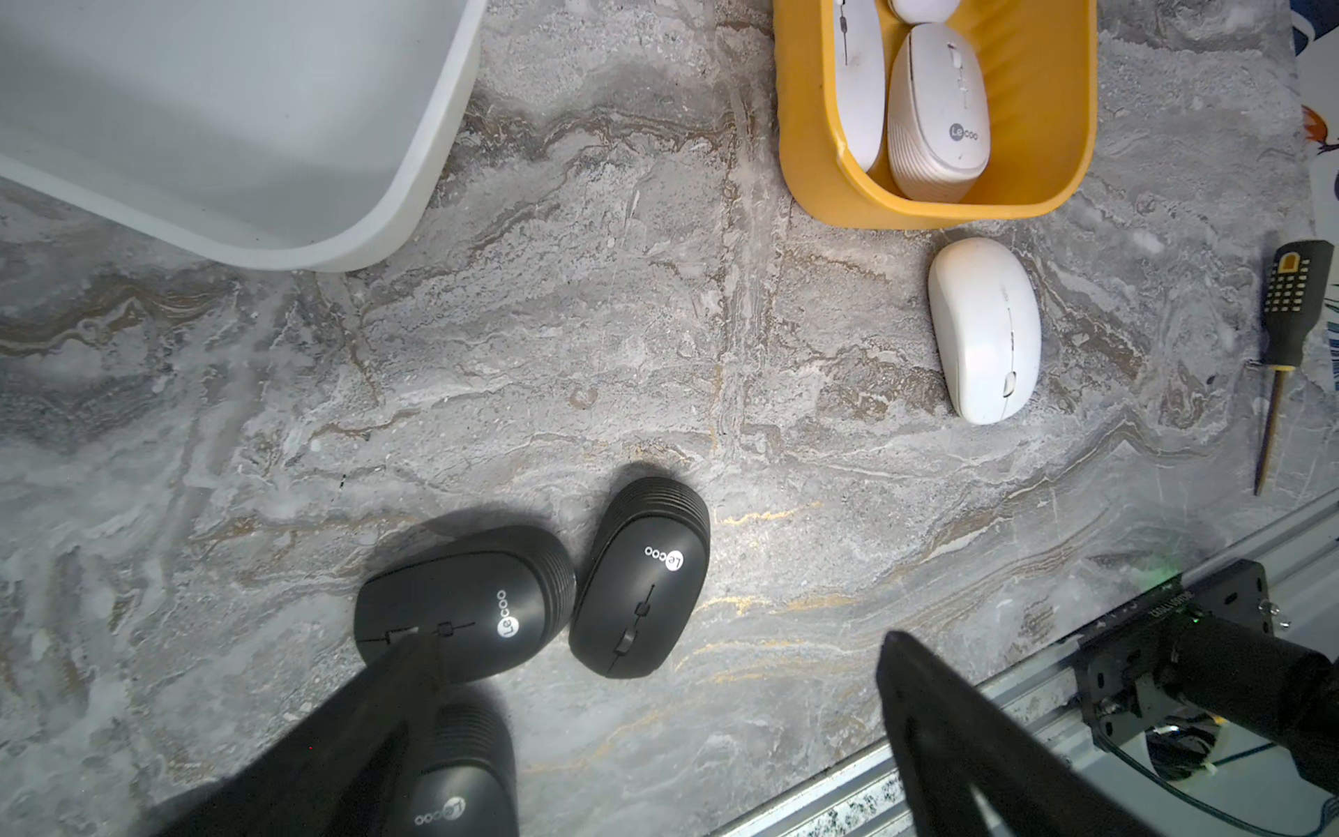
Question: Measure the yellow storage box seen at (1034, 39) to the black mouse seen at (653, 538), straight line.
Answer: Around 12.9 inches, point to point.

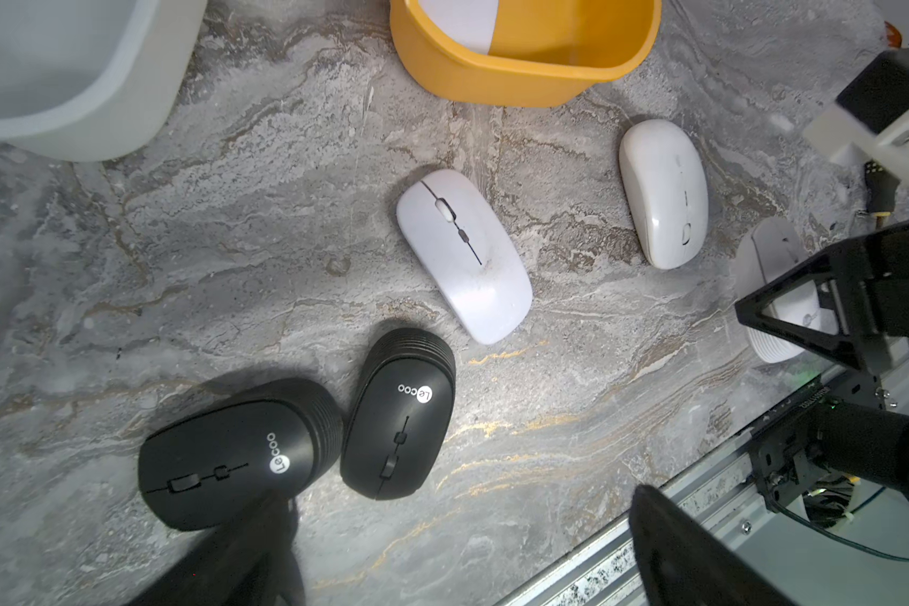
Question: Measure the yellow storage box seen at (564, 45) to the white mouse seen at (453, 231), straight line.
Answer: Around 6.6 inches, point to point.

